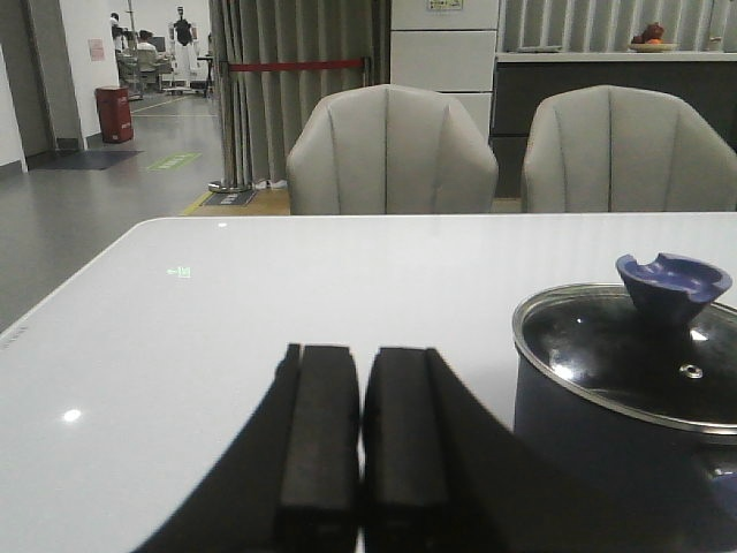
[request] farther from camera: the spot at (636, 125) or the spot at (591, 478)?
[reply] That would be the spot at (636, 125).
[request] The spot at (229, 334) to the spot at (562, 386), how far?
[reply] Straight line: 337 mm.
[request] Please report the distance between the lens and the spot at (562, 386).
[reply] Roughly 313 mm from the viewpoint.
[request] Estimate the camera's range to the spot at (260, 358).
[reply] Maybe 506 mm.
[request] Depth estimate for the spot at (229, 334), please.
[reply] About 548 mm.
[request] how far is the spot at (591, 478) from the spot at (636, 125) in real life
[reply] The distance is about 1208 mm.
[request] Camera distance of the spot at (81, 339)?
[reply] Around 541 mm.
